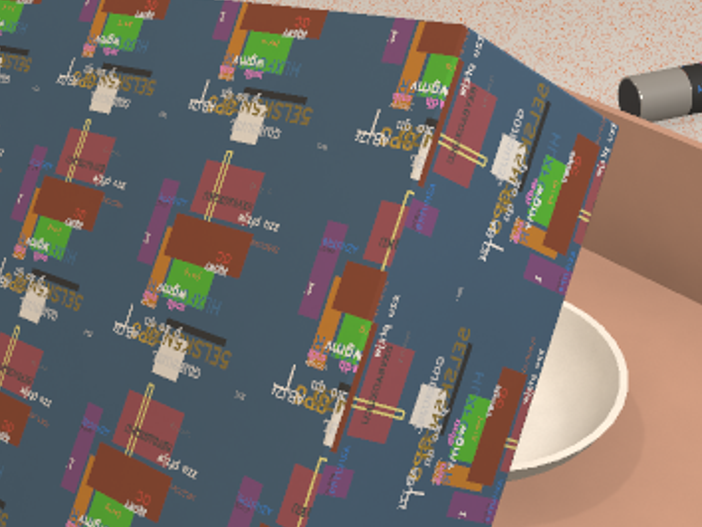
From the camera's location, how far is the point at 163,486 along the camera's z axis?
276 millimetres

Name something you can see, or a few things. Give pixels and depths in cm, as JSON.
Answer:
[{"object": "box", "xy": [207, 349], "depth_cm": 27.8}, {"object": "battery", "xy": [675, 92], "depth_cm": 68.0}]

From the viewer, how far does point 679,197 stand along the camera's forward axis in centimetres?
54.6

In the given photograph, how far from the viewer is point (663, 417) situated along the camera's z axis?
0.506m

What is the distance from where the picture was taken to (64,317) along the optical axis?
1.021 feet

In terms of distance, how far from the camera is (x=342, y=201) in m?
0.264

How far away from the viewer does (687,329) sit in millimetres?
549

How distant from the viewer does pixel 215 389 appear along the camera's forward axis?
0.897ft

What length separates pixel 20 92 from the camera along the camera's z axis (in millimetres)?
346
